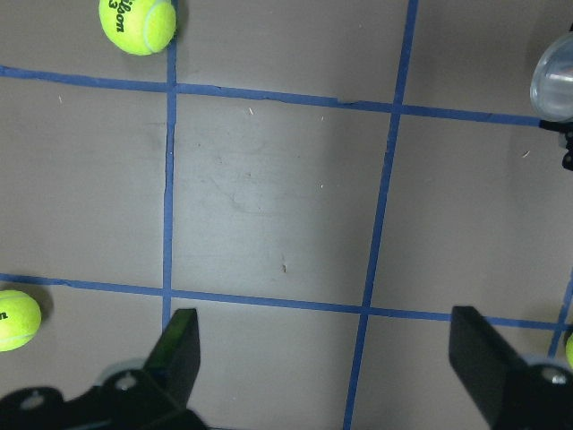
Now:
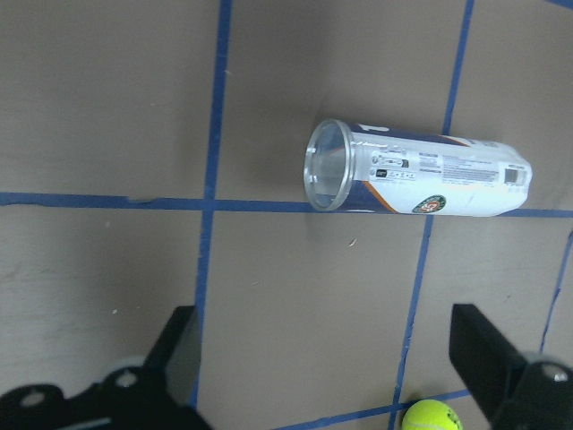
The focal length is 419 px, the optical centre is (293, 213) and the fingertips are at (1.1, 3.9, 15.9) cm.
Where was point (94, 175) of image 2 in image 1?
[316, 80]
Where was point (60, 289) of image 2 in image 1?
[288, 164]
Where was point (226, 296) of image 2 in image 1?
[405, 188]
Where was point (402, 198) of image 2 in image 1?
out of view
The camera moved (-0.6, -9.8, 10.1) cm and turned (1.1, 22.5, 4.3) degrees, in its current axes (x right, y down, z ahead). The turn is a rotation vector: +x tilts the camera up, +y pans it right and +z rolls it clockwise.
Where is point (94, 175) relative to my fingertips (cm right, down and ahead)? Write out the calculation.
In image 1: (316, 80)
Lens distortion: small
Without the rotation = (316, 80) rotated by (-1.1, -22.5, -4.3) degrees = (136, 86)
Disparity in y = 86 - 175 = -89 px
Pixels from centre = 86 - 213 = -127 px
Depth = (focal length * move down - pixels from centre * move ahead) / disparity = (419 * (-9.8) - (-127) * 10.1) / (-89) = (-4106.2 - (-1282.7)) / (-89) = -2823.5 / (-89) = 31.7 cm
Right of the camera = (x - centre x) * depth / focal length = (94 - 293) * 31.7 / 419 = -15.1 cm
Down from the camera = (y - centre y) * depth / focal length = (175 - 213) * 31.7 / 419 = -2.9 cm
Offset = (right, down, depth) - fingertips = (-15.1, -2.9, 31.7) - (1.1, 3.9, 15.9) = (-16.2, -6.8, 15.8) cm
Would the fingertips close on that exact spot? no
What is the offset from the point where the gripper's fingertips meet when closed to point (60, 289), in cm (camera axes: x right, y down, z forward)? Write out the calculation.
In image 1: (288, 164)
Lens distortion: small
Without the rotation = (288, 164) rotated by (-1.1, -22.5, -4.3) degrees = (110, 175)
Disparity in y = 175 - 289 = -114 px
Pixels from centre = 175 - 213 = -38 px
Depth = (focal length * move down - pixels from centre * move ahead) / disparity = (419 * (-9.8) - (-38) * 10.1) / (-114) = (-4106.2 - (-383.8)) / (-114) = -3722.4 / (-114) = 32.7 cm
Right of the camera = (x - centre x) * depth / focal length = (60 - 293) * 32.7 / 419 = -18.2 cm
Down from the camera = (y - centre y) * depth / focal length = (289 - 213) * 32.7 / 419 = 5.9 cm
Offset = (right, down, depth) - fingertips = (-18.2, 5.9, 32.7) - (1.1, 3.9, 15.9) = (-19.3, 2.0, 16.8) cm
Would the fingertips close on that exact spot? no
